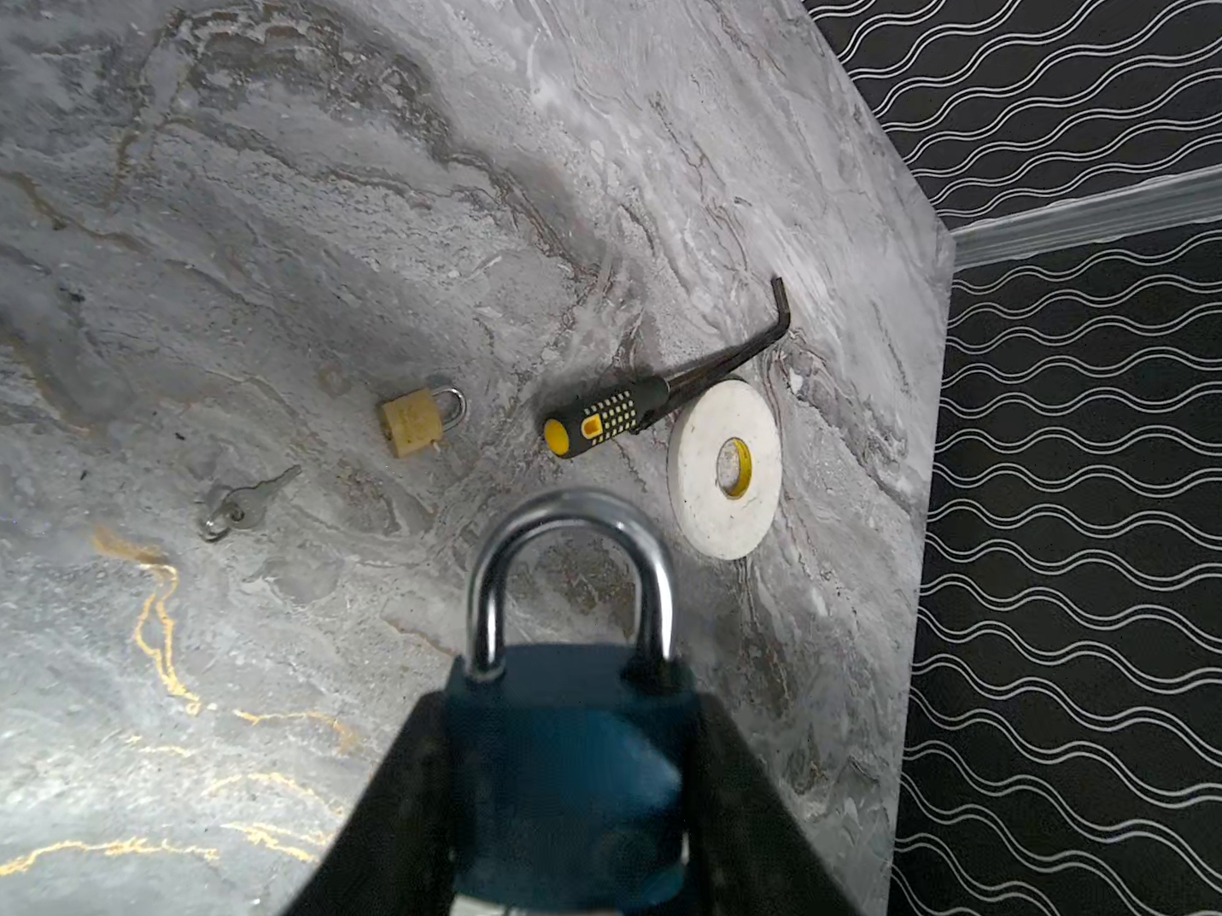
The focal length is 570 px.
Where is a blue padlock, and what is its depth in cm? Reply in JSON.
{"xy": [567, 722], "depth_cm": 7.9}
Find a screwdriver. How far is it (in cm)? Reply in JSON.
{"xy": [641, 402], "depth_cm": 33.8}
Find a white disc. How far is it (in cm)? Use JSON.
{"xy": [727, 516], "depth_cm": 40.5}
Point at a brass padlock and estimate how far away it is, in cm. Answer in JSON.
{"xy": [413, 423], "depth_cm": 26.2}
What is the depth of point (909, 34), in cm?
56.0
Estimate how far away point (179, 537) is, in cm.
21.5
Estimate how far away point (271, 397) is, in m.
0.236
